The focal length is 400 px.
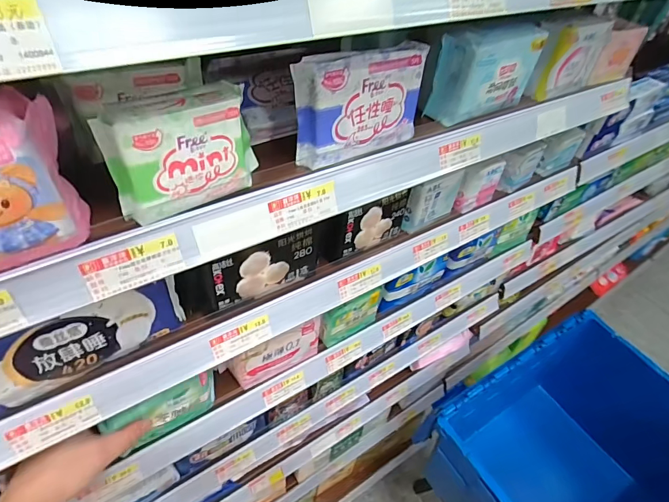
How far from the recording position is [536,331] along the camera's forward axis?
166.5cm

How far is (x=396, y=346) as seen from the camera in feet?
2.646

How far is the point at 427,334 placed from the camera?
860 millimetres

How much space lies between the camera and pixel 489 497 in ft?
2.669

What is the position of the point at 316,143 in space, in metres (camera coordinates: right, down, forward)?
(-0.015, -0.088, 0.330)

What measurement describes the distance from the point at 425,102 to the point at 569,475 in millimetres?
1542

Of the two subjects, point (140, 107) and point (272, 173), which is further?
point (272, 173)

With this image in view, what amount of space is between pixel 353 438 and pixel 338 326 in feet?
2.208

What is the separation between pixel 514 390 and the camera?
56.78 inches

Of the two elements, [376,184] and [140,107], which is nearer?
[140,107]

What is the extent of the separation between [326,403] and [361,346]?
172 millimetres

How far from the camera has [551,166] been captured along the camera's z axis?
25.56 inches

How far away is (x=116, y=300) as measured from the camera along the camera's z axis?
314 millimetres

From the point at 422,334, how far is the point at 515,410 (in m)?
0.885

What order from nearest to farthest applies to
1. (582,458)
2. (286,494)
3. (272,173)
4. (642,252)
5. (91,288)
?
1. (91,288)
2. (272,173)
3. (286,494)
4. (582,458)
5. (642,252)

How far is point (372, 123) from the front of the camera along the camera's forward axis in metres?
0.348

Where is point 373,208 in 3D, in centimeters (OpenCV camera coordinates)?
(4.2, -4.6, 43.8)

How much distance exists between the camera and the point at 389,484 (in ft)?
5.198

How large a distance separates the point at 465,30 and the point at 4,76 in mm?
357

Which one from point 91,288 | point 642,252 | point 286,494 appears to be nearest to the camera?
point 91,288

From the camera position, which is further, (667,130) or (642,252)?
(642,252)

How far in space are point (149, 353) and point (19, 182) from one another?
0.213 m

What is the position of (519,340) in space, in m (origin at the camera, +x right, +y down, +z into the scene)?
(0.723, 0.350, 1.569)
